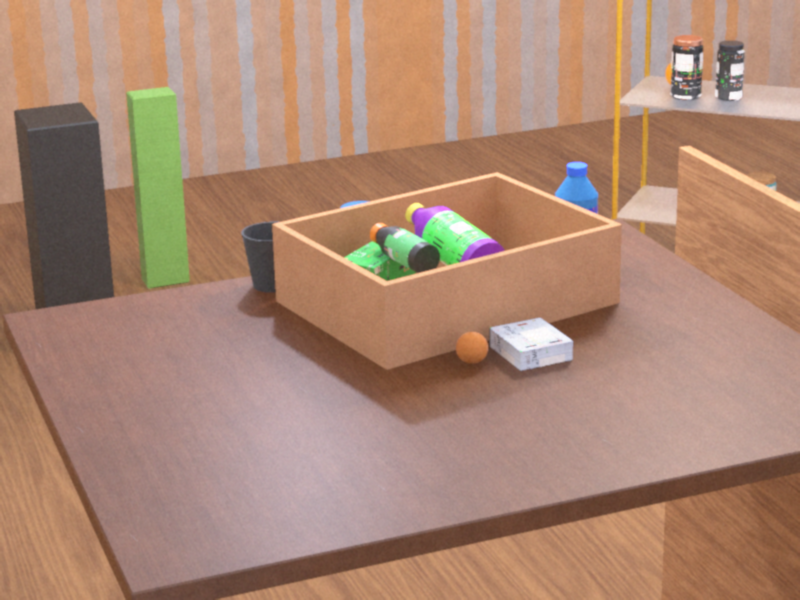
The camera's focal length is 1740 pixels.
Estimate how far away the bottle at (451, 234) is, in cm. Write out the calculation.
Physical size ≈ 5.9 cm
Endpoints: (440, 252), (463, 219)
Size in pixels = sqrt((463 - 440)^2 + (252 - 219)^2) = 40 px
Distance = focal length * physical size / size in pixels = 1740 * 5.9 / 40 = 256.6 cm
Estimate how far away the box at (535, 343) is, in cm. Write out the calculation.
Physical size ≈ 9.6 cm
Endpoints: (496, 351), (566, 337)
Size in pixels = sqrt((566 - 496)^2 + (351 - 337)^2) = 71 px
Distance = focal length * physical size / size in pixels = 1740 * 9.6 / 71 = 235.3 cm
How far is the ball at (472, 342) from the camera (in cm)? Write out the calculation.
Physical size ≈ 4.1 cm
Endpoints: (472, 332), (472, 363)
Size in pixels = 363 - 332 = 31 px
Distance = focal length * physical size / size in pixels = 1740 * 4.1 / 31 = 230.1 cm
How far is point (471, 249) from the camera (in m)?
2.381
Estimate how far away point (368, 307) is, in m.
2.327
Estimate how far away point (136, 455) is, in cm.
210.6
